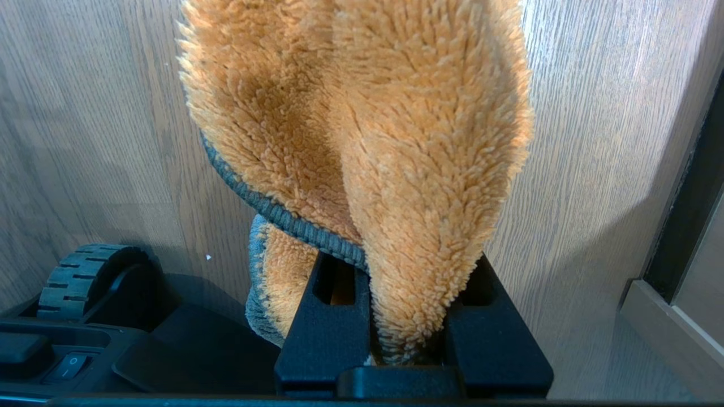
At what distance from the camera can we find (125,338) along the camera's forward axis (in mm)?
329

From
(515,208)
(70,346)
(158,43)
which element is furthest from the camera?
(515,208)

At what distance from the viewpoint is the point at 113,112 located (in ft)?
1.39

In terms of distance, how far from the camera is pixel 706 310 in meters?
0.39

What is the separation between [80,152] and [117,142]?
53 mm

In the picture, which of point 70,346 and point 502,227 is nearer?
point 70,346

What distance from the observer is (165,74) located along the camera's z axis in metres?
0.40

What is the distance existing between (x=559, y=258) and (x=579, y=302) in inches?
3.51

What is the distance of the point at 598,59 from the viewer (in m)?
0.39

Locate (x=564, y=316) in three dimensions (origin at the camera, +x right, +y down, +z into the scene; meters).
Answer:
(0.298, 0.167, 0.529)

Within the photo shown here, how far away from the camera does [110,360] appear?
0.31 metres

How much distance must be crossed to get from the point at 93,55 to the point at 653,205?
685 millimetres

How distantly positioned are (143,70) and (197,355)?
324 mm

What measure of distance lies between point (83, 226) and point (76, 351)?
0.23 m

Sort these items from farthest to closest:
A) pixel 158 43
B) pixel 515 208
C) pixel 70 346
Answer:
1. pixel 515 208
2. pixel 158 43
3. pixel 70 346

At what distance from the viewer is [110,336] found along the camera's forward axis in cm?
33.1

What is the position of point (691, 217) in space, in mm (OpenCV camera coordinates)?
(383, 17, 415)

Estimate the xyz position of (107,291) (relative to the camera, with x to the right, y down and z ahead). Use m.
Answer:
(-0.292, 0.102, 0.413)

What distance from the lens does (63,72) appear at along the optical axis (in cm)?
40.6

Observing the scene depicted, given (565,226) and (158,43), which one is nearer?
(158,43)

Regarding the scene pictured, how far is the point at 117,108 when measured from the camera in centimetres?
42.1

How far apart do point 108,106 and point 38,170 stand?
140mm
